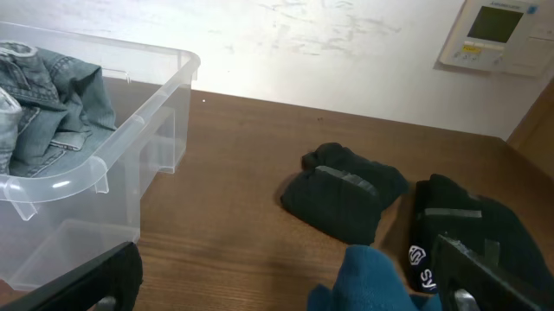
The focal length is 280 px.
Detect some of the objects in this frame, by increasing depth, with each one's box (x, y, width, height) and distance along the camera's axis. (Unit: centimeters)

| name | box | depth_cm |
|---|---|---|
| teal cloth | [306, 245, 135, 66] | 15.9 |
| clear plastic bin | [0, 22, 200, 268] | 18.0 |
| folded black clothing | [409, 175, 145, 118] | 29.4 |
| folded black clothing | [280, 166, 102, 79] | 32.1 |
| folded black clothing | [302, 143, 107, 67] | 36.8 |
| white wall control panel | [440, 0, 114, 76] | 53.1 |

